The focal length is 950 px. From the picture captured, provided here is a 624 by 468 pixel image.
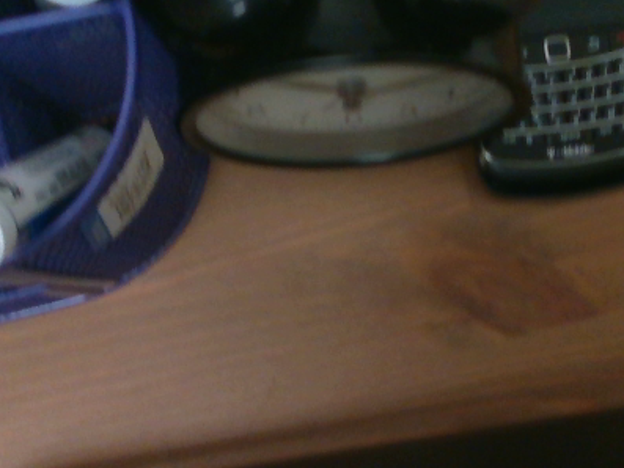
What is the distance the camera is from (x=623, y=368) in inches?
11.78

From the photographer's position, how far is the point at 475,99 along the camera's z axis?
0.255 meters

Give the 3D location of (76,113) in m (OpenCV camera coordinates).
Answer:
(-0.069, -0.035, 0.283)

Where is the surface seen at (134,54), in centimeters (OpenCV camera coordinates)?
(-3.8, -3.8, 20.5)

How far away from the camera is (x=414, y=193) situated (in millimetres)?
305

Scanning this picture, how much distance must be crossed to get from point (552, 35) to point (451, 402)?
0.393 feet

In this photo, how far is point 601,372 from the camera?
0.982ft

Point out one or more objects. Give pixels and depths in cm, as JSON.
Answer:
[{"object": "black keypad phone", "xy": [571, 57], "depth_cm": 29.4}, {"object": "black alarm clock", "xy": [351, 27], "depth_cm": 21.2}]

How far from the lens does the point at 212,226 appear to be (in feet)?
1.006

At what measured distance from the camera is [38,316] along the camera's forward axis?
30.6 centimetres

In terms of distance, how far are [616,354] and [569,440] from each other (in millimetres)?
80

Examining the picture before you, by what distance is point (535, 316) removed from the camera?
301 millimetres

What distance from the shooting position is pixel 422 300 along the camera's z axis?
11.91 inches

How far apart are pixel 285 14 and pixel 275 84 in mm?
28

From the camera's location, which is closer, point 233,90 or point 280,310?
point 233,90

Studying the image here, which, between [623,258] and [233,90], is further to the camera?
[623,258]

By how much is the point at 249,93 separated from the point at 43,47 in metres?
0.048

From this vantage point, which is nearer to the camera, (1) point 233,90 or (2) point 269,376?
(1) point 233,90
